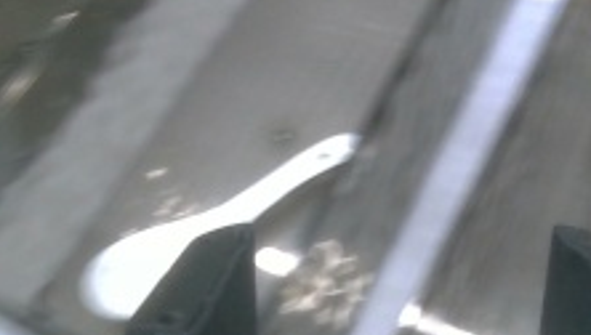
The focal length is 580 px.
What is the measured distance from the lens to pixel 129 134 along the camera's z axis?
0.32m

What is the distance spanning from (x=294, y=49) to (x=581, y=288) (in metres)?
0.26

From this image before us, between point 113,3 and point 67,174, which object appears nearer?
point 67,174

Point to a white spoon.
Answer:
(208, 219)

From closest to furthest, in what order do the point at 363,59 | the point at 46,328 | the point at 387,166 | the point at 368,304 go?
the point at 387,166 < the point at 368,304 < the point at 46,328 < the point at 363,59

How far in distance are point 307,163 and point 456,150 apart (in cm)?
6.8

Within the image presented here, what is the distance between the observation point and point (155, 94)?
1.096 feet

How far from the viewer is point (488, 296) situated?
0.22 meters

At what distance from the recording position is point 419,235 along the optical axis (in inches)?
9.58

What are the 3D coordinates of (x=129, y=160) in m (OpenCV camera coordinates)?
(-0.086, -0.003, 0.314)

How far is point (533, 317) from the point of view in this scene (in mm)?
210

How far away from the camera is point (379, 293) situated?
234 millimetres

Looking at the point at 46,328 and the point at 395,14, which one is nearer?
the point at 46,328

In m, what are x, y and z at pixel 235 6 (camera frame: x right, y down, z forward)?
(-0.034, -0.093, 0.353)

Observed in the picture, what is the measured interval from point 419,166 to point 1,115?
0.26 metres

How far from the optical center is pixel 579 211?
0.23 meters

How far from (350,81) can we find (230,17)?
3.65 inches

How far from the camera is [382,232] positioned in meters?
0.23
